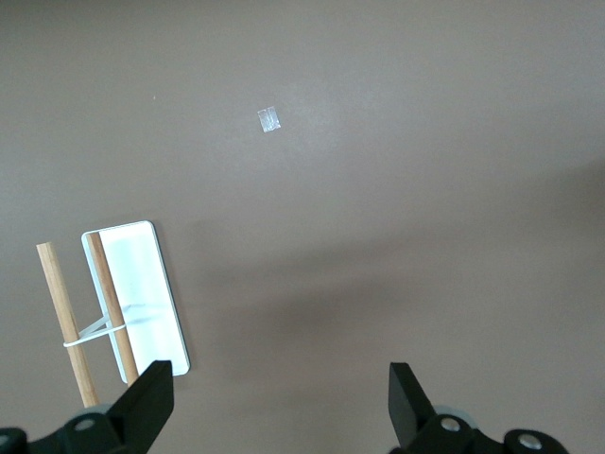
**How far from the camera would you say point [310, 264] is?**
53.5 centimeters.

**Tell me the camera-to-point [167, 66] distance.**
49.8 centimeters.

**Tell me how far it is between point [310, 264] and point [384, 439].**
30.5 centimeters.

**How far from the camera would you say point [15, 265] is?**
54.3 centimeters.

